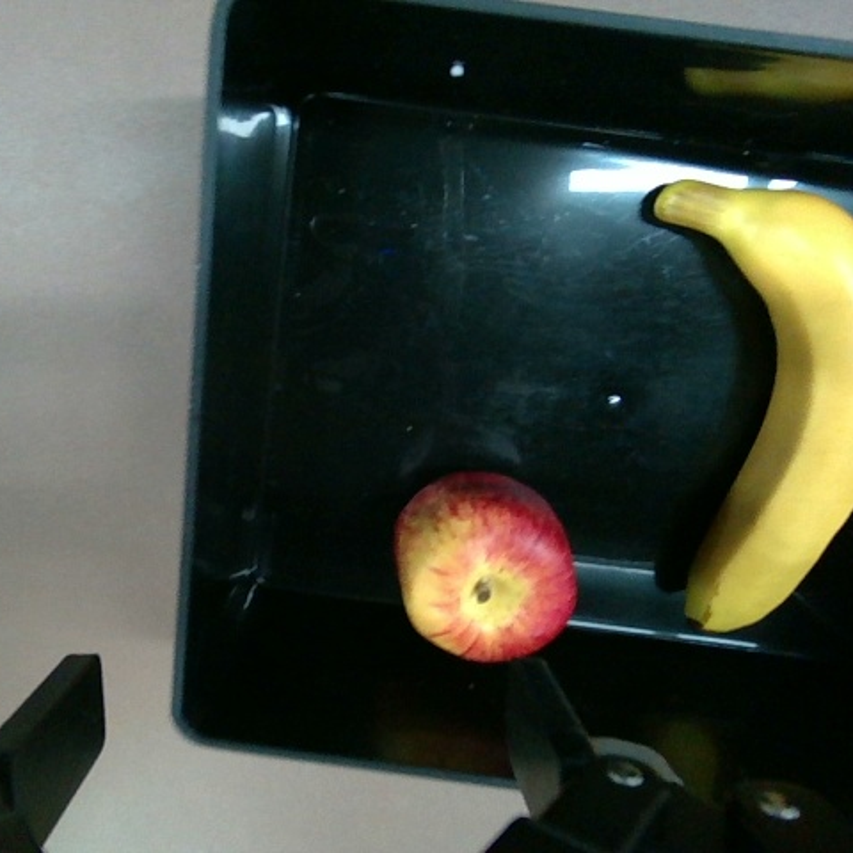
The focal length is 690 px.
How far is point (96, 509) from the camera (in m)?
0.330
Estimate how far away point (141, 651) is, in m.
0.352
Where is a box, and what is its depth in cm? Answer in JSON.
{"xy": [201, 356], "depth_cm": 20.3}
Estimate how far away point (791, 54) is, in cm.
17.8
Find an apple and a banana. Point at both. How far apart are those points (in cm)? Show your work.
Apple: pixel (486, 566), depth ≈ 25.6 cm
Banana: pixel (814, 409), depth ≈ 26.0 cm
Difference across the image ≈ 14.0 cm
Depth difference = 26.0 - 25.6 = 0.4 cm
Distance = sqrt(difference across the image^2 + depth difference^2) = sqrt(14.0^2 + 0.4^2) = 14.0 cm
